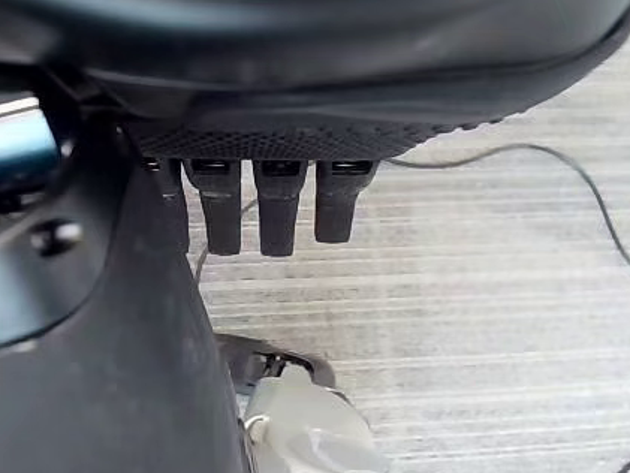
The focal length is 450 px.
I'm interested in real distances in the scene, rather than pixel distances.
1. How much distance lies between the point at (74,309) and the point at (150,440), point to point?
Approximately 2.6 cm.
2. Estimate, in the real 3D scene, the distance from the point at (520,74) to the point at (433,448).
Looks like 68.5 cm.
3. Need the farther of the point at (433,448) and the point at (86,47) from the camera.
I'd go with the point at (433,448).
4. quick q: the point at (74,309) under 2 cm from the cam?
no
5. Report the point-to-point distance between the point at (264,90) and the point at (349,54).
Approximately 1.3 cm.
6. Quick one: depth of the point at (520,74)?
The depth is 6.9 cm.
